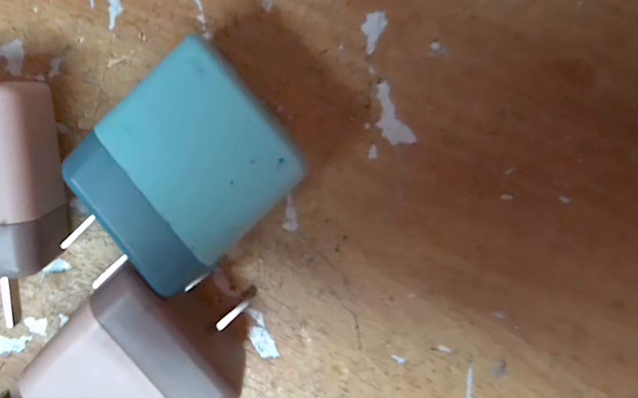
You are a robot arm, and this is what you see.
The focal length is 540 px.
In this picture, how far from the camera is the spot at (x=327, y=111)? 5.7 in
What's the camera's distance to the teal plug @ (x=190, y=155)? 4.6 in
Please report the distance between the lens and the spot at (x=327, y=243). 6.0 in
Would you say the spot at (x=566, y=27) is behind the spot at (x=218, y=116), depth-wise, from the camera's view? Yes
